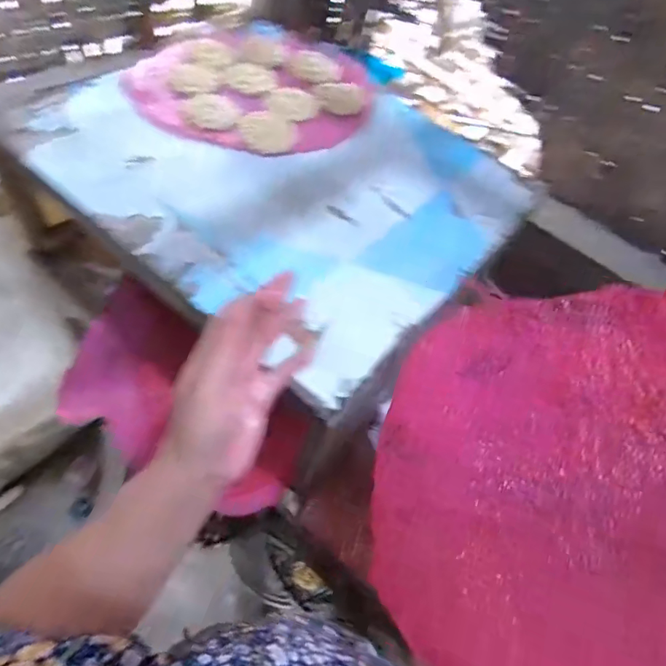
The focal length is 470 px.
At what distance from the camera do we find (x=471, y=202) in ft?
2.153

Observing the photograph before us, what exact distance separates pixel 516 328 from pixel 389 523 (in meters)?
0.200

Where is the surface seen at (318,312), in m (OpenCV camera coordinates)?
(-0.017, -0.024, 0.575)

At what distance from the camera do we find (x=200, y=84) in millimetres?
696

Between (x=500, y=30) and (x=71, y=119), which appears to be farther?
(x=500, y=30)

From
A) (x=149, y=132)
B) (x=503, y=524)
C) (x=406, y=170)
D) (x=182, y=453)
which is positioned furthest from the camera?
(x=406, y=170)

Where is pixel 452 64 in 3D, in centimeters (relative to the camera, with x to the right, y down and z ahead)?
(27.4, -61.8, 109.0)

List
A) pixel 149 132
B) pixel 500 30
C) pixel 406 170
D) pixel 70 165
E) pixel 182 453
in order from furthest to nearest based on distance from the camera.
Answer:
pixel 500 30, pixel 406 170, pixel 149 132, pixel 70 165, pixel 182 453

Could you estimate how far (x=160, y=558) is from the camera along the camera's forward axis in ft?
1.070

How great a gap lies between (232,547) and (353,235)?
3.326 feet

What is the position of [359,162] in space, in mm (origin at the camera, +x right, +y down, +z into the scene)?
(37, -240, 667)

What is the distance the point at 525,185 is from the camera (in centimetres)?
68.5

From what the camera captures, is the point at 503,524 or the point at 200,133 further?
the point at 200,133

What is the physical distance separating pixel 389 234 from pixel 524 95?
0.527m

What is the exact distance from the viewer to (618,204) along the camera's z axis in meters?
0.910

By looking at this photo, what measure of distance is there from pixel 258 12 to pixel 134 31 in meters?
0.296

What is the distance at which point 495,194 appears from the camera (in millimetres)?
666

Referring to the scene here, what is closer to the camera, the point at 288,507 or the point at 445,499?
the point at 445,499

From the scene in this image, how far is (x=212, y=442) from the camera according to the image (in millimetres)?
285

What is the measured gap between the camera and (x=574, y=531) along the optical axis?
35.1cm

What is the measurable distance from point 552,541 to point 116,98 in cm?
71.5

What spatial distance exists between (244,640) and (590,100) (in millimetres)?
925

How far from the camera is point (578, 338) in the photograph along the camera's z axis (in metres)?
0.378
